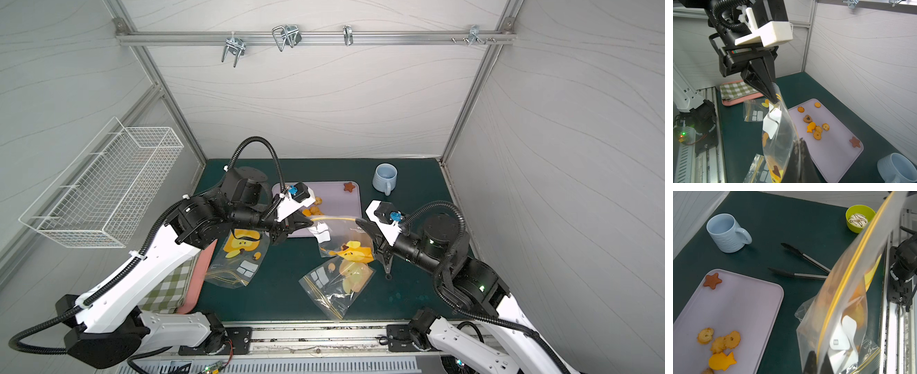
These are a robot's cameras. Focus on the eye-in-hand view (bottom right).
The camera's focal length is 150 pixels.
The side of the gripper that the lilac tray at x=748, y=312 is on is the left.
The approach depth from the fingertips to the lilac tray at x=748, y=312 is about 285 millimeters.
